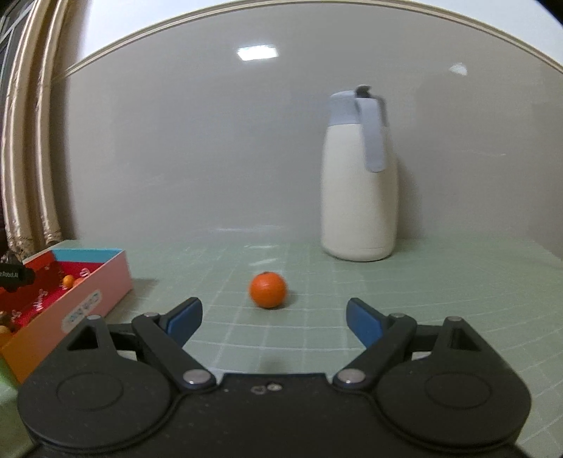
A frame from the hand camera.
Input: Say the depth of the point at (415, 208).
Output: 46.7 cm
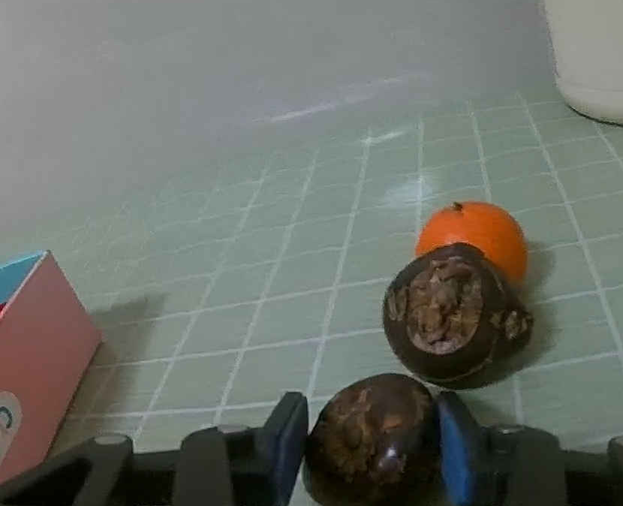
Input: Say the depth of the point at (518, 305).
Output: 16.1 cm
